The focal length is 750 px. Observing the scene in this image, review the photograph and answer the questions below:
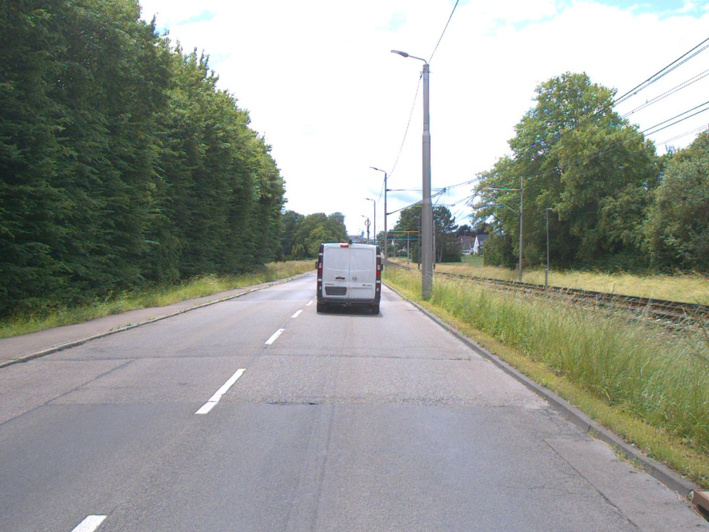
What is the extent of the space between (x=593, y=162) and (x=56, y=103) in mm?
51213

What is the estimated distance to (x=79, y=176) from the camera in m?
24.8

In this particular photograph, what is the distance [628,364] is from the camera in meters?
8.38

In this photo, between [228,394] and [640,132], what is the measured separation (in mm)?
57080

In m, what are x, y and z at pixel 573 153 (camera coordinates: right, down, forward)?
(18.39, -9.01, 62.27)

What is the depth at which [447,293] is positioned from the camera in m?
24.5

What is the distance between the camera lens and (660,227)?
5045 cm

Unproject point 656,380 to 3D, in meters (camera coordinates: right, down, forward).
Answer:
(3.05, 1.10, 7.51)

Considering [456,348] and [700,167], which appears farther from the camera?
[700,167]

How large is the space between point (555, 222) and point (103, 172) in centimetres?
4866

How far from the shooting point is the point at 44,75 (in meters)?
21.0

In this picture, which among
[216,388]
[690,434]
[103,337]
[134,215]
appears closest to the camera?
[690,434]

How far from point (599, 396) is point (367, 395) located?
262cm

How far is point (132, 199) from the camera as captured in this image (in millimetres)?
30563

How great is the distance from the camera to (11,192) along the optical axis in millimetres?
20547

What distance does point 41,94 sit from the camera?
20.6 metres

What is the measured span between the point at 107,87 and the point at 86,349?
16.4 metres

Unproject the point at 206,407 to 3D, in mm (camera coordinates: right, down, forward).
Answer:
(-1534, 1406, 7799)

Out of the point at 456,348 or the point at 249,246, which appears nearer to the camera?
the point at 456,348

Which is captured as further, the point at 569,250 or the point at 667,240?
the point at 569,250

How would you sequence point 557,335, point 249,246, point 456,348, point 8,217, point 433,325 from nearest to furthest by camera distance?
point 557,335, point 456,348, point 433,325, point 8,217, point 249,246

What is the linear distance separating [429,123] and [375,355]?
1789 cm

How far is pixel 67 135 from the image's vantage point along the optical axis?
80.7 ft
